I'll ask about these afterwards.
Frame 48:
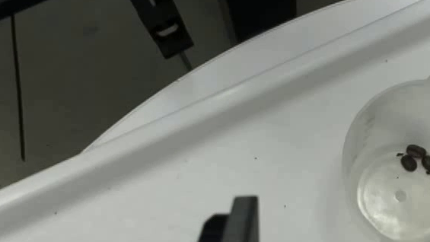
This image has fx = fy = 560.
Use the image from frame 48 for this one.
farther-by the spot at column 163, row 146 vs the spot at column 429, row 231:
5 centimetres.
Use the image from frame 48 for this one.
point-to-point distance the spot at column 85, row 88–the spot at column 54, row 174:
98 centimetres.
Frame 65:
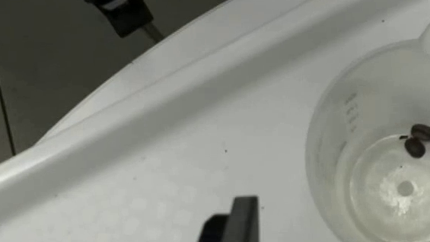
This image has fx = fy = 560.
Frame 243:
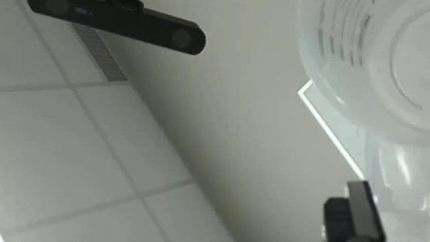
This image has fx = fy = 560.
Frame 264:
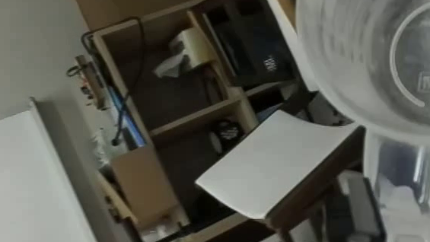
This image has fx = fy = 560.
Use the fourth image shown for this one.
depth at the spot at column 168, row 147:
211 centimetres.
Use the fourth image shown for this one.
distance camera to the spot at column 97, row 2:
221 centimetres.
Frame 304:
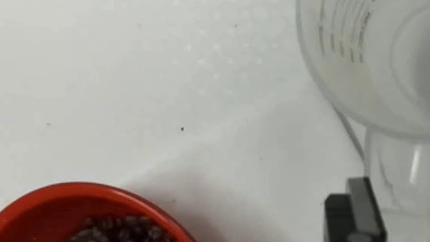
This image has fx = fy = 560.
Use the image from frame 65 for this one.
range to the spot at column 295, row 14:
29 centimetres.
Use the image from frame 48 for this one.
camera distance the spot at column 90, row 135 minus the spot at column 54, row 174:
92 centimetres.
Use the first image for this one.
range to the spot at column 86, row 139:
127 centimetres.
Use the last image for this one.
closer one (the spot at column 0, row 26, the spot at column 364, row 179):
The spot at column 364, row 179.
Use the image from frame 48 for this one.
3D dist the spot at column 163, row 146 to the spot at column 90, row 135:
94 centimetres.
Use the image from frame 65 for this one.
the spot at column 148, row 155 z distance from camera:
32 centimetres.
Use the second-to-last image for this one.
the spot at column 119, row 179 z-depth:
180 centimetres.
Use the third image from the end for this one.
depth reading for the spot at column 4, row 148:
243 centimetres.
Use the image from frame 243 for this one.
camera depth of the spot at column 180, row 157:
313 centimetres.
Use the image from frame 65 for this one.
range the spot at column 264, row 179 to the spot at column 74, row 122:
12 centimetres.
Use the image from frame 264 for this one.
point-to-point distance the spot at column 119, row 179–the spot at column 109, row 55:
41 centimetres.
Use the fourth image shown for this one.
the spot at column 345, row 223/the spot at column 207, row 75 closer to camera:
The spot at column 345, row 223.
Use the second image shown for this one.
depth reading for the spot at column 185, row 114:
31 centimetres.
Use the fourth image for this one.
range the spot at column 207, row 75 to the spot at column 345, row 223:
203 centimetres.
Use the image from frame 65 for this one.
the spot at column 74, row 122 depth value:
33 centimetres.
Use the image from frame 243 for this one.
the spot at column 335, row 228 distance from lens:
13 centimetres.
